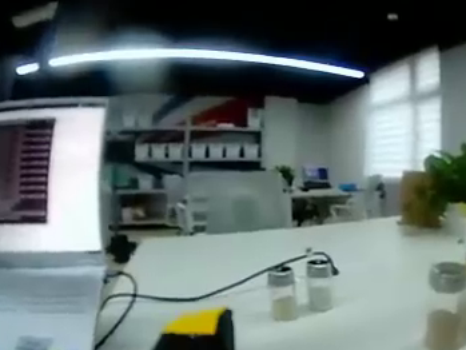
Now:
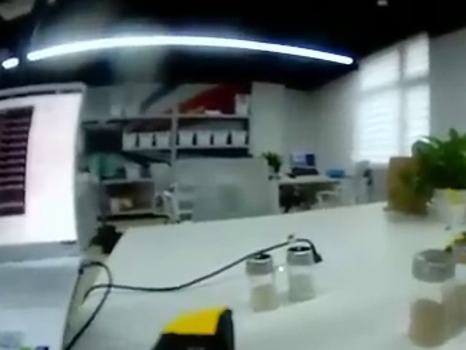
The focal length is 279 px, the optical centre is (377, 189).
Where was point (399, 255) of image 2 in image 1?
[414, 268]
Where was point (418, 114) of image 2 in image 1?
[429, 127]
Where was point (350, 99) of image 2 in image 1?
[362, 113]
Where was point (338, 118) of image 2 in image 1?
[350, 131]
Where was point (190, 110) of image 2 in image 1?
[202, 122]
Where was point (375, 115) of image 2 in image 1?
[387, 129]
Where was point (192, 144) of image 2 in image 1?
[205, 157]
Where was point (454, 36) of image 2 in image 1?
[464, 49]
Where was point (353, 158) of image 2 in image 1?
[365, 171]
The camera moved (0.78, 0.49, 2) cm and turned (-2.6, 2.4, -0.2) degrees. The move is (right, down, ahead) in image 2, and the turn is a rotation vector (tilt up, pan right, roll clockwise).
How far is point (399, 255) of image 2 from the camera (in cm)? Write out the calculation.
In image 1: (414, 268)
Lens distortion: small
Without the rotation = (414, 268) rotated by (2.6, -2.4, 0.2) degrees = (402, 254)
Shift in x = 402 - 399 = 3 px, too small to triangulate
Estimated depth: about 69.3 cm
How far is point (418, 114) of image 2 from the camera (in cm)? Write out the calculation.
In image 1: (429, 127)
Lens distortion: small
Without the rotation = (429, 127) rotated by (2.6, -2.4, 0.2) degrees = (418, 114)
Shift in x = 418 - 418 = 0 px, too small to triangulate
Estimated depth: about 345.0 cm
